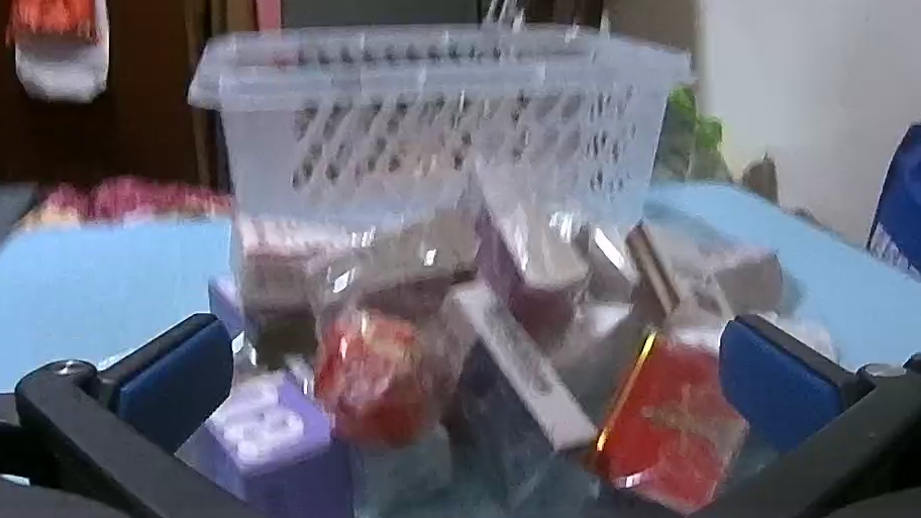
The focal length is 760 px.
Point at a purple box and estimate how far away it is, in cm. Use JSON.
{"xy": [270, 447], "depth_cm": 22.3}
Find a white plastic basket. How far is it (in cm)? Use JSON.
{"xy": [336, 123], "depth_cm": 38.9}
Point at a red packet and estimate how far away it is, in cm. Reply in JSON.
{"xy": [668, 442], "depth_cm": 24.7}
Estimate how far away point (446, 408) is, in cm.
25.8
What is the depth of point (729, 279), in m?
0.344
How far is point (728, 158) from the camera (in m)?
1.353
